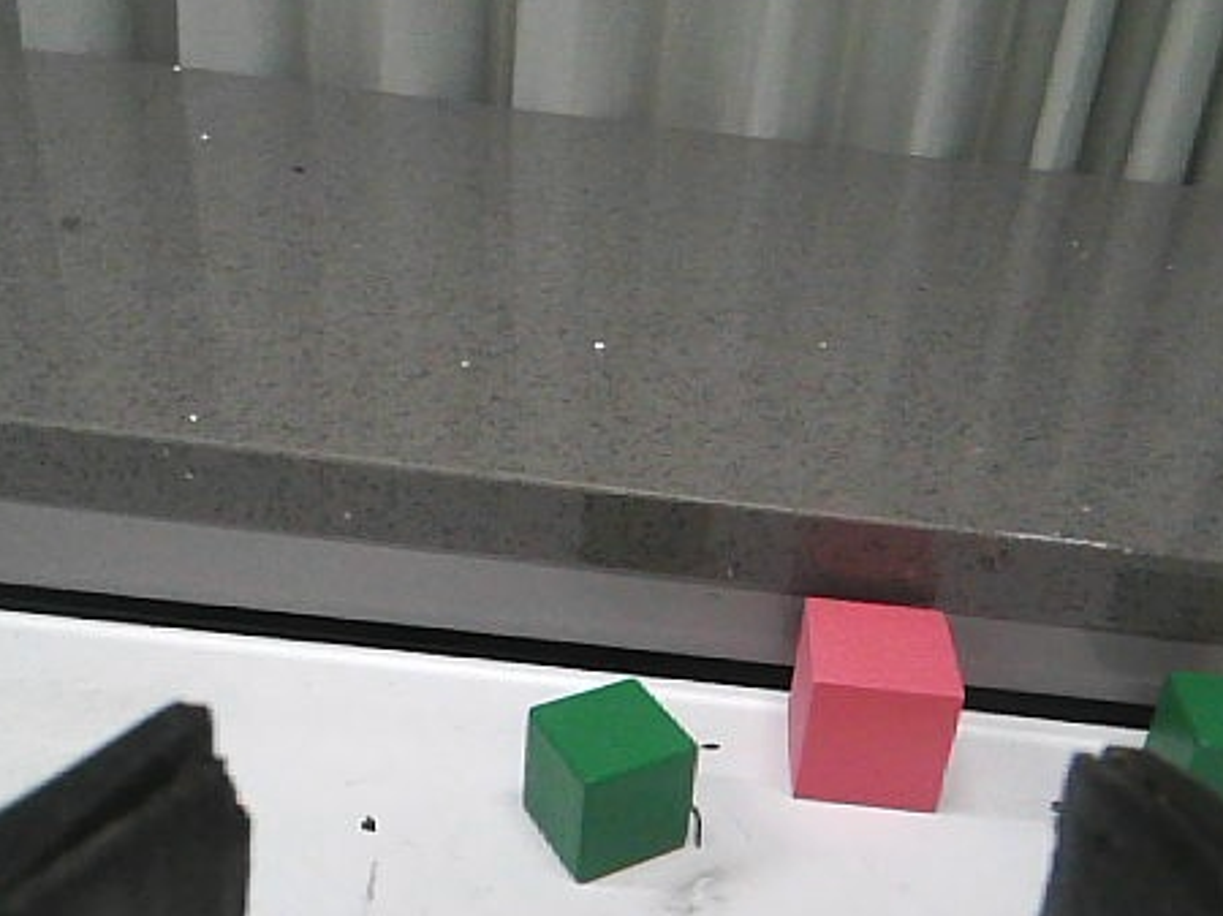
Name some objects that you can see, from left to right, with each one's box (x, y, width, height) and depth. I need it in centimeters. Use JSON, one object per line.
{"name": "green cube", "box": [525, 680, 171, 203], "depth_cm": 47.2}
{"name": "red block", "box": [788, 598, 177, 215], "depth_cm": 51.2}

